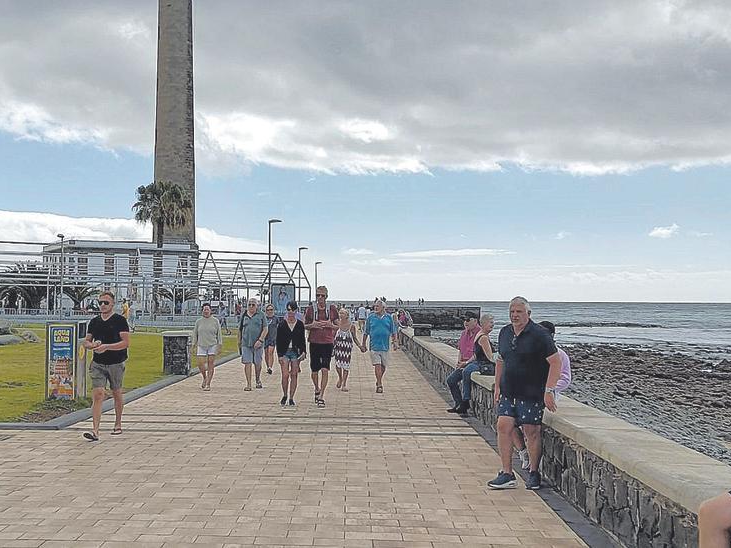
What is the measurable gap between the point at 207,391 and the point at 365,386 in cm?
331

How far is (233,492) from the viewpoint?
7242 millimetres

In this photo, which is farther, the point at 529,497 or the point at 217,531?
the point at 529,497

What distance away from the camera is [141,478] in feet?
25.4

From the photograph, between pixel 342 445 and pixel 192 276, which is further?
pixel 192 276

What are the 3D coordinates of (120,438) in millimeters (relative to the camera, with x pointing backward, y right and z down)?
(-10017, -2683, 1802)

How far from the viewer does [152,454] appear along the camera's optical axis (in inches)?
354

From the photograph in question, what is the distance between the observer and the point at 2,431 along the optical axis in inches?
411

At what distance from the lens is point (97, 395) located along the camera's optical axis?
980 centimetres

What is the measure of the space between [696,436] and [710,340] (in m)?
55.1

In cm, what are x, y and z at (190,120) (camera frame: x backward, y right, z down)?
(-6480, -1234, -1082)

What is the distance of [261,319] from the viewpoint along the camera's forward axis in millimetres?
15976

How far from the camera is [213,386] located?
54.7ft

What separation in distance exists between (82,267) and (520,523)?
31.0 metres

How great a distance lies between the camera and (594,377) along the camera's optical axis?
33041 millimetres

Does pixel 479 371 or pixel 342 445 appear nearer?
pixel 342 445

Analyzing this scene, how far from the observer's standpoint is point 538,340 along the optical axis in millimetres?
7346

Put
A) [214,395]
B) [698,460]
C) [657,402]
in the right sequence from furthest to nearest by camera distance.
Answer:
[657,402] > [214,395] > [698,460]

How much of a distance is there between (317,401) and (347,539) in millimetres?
7886

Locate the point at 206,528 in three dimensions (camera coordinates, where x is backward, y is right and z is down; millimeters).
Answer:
(-6094, -1053, 1685)

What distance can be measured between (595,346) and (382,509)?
53948 millimetres

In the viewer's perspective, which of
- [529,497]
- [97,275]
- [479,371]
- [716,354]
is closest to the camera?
[529,497]

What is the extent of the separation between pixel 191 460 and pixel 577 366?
3228 centimetres
